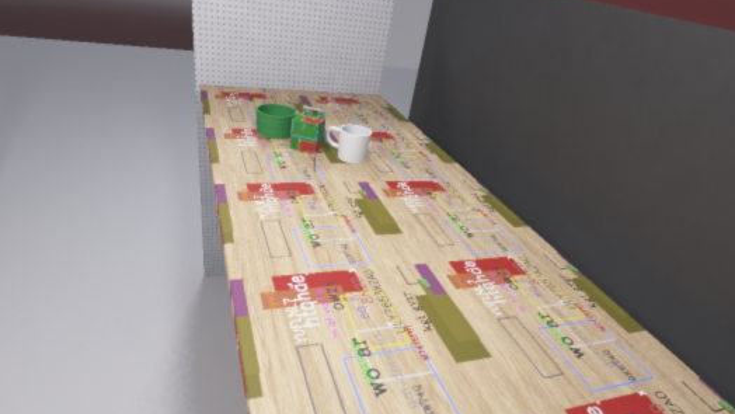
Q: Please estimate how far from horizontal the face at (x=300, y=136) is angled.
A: 90 deg.
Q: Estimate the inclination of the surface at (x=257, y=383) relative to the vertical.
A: 90 deg.
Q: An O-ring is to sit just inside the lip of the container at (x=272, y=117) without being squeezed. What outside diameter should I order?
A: 9 cm.
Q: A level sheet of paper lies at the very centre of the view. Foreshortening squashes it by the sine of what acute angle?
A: 28 deg.
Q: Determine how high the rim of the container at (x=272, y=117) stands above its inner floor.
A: 5 cm.
